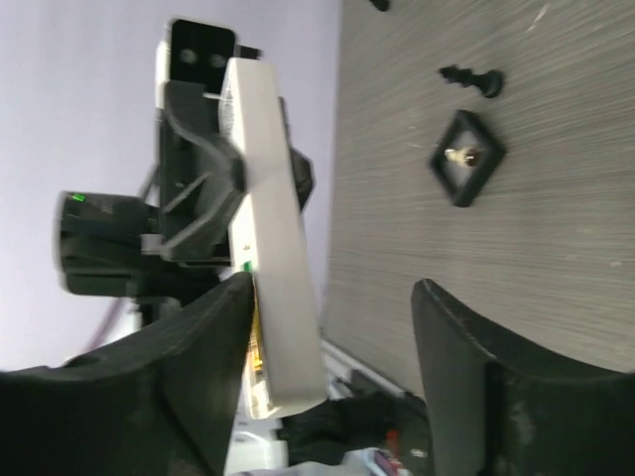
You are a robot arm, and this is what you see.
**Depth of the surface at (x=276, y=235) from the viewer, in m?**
Around 0.154 m.

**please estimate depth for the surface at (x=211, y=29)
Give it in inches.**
Roughly 10.5 in from the viewpoint.

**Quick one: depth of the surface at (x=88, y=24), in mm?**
Approximately 678 mm.

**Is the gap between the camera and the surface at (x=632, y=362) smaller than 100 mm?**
nope

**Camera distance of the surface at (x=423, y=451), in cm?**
Estimated at 45.6 cm.

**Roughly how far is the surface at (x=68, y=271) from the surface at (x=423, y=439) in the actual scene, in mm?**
Roughly 380 mm.

